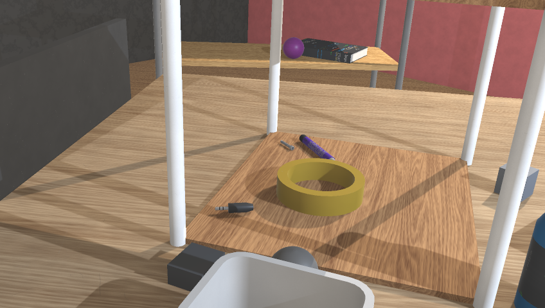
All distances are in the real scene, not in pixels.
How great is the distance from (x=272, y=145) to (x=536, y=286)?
39.4 centimetres

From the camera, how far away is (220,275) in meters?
0.369

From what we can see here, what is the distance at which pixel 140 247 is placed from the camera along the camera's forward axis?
0.490 meters

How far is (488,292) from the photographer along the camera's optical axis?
1.370ft

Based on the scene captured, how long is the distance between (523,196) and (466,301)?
0.231 meters

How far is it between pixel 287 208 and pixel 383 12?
141.5cm

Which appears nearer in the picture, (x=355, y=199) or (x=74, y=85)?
(x=355, y=199)

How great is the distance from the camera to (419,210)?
569 mm

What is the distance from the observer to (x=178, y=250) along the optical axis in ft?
1.602

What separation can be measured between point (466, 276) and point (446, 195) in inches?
6.28

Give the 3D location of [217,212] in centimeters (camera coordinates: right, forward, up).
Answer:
(-5.8, 54.5, -6.2)

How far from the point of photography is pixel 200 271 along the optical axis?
427 mm

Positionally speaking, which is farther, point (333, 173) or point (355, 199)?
point (333, 173)

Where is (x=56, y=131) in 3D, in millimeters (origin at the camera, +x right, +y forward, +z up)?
(-345, 826, 35)

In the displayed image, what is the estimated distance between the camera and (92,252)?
479 millimetres

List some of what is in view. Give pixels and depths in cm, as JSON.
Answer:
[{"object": "plug", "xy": [237, 207], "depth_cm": 54.0}, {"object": "block", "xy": [191, 265], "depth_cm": 43.4}, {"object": "pen", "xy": [315, 147], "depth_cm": 69.8}]

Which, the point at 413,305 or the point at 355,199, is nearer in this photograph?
the point at 413,305

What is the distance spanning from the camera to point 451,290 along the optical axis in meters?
0.441
